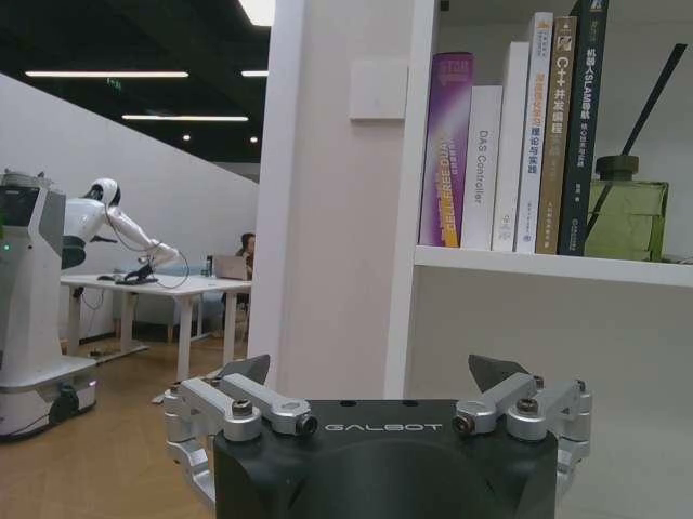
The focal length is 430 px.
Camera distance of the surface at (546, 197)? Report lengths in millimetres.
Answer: about 414 mm
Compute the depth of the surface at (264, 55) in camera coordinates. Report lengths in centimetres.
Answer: about 564 cm
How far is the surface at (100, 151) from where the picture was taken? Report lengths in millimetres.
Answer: about 3922 mm
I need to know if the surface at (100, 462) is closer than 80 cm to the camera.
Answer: no
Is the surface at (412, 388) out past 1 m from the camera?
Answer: no
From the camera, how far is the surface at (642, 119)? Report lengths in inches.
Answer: about 18 in
